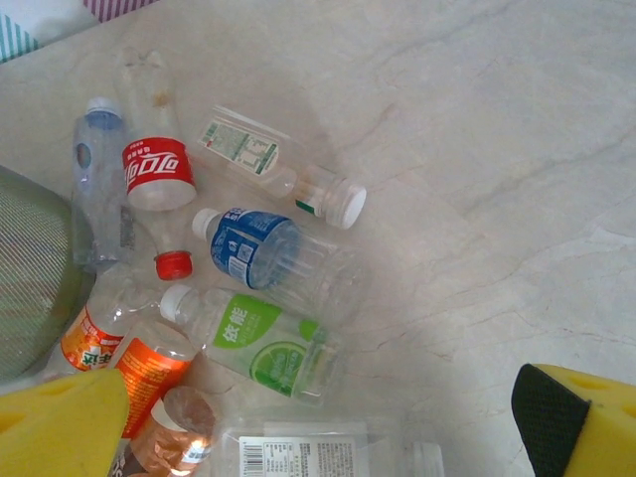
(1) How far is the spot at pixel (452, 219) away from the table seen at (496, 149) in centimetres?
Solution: It's about 7.4 cm.
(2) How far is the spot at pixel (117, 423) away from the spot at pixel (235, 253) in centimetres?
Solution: It's about 21.9 cm.
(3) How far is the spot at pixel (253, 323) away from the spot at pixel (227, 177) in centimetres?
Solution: It's about 16.7 cm.
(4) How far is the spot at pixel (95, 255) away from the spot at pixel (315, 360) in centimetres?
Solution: It's about 22.9 cm.
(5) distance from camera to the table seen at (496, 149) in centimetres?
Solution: Approximately 34.1 cm.
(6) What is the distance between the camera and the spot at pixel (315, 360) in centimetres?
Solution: The depth is 27.8 cm.
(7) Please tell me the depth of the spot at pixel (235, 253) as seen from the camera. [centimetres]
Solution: It's about 30.6 cm away.
